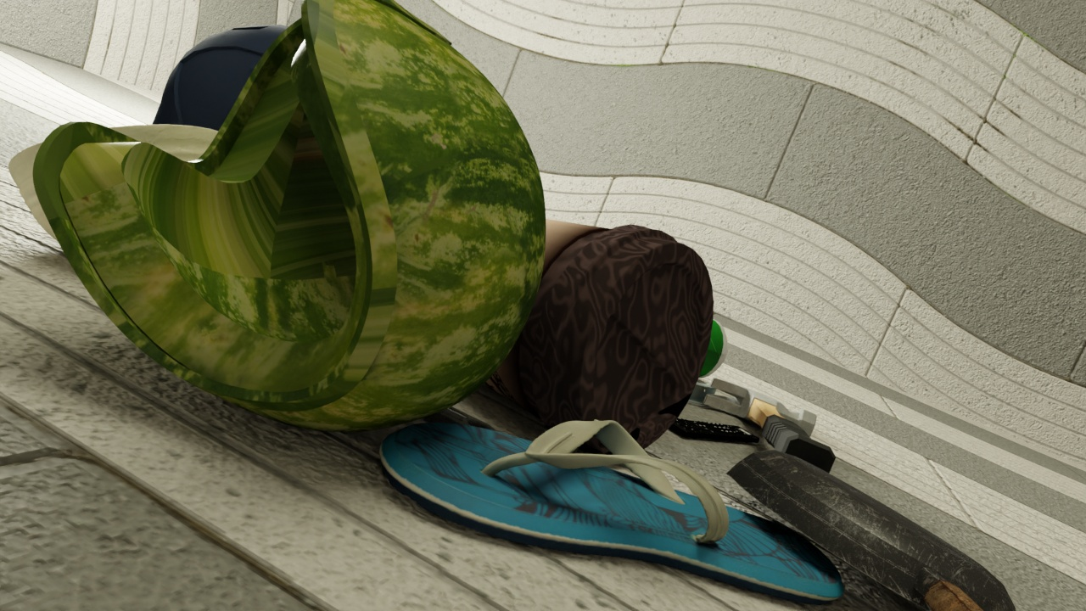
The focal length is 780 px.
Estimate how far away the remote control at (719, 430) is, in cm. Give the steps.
Opposite edges: (670, 426), (759, 438)
Real size across the line of sight ≈ 9.1 cm
Size in the image = √((759 − 670)² + (438 − 426)²) = 90 px
Depth = focal length × real size / size in the image = 780 × 9.1 / 90 = 78.9 cm
